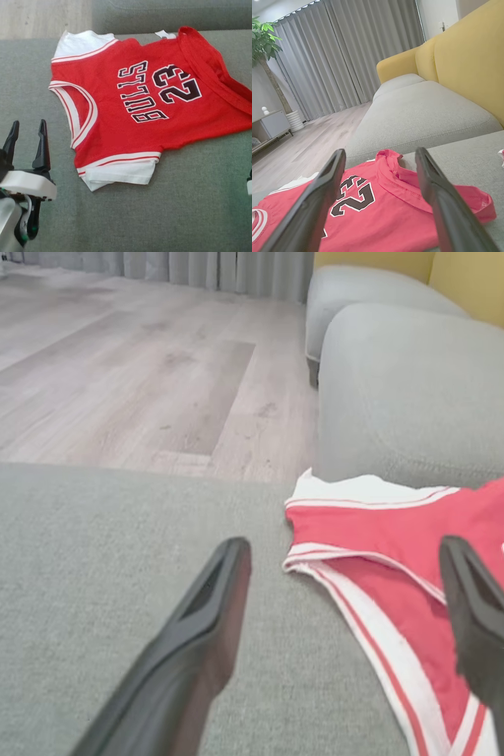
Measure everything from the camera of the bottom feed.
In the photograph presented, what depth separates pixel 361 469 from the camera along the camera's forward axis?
605mm

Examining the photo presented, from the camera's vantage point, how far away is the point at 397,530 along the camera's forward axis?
1.065ft

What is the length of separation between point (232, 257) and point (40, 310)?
1428 mm

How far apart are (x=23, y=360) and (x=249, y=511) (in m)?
1.646

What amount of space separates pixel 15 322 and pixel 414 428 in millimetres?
2023

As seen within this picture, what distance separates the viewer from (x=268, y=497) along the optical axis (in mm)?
369

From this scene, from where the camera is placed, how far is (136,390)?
158.1 centimetres

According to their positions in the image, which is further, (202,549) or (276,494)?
(276,494)

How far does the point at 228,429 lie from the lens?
54.53 inches

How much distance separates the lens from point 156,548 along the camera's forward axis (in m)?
0.306

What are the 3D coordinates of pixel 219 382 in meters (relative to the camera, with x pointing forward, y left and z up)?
(1.720, 0.107, 0.419)

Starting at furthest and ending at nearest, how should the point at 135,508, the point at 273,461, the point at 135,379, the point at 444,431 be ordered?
1. the point at 135,379
2. the point at 273,461
3. the point at 444,431
4. the point at 135,508

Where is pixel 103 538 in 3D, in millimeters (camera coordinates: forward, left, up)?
(315, 88, -22)

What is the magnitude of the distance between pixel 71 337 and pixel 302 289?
1.837m

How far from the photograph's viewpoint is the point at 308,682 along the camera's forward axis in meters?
0.212

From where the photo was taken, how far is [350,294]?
160.8cm

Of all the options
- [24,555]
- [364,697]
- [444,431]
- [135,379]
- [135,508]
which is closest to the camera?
[364,697]

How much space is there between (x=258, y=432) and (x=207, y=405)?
23.7 centimetres

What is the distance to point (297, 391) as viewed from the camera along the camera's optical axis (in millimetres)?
1705

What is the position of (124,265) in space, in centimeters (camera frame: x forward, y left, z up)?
(333.7, 81.2, 155.6)

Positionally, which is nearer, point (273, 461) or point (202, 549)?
point (202, 549)

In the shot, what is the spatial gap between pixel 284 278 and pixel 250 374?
70.51 inches

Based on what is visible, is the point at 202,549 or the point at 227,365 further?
the point at 227,365
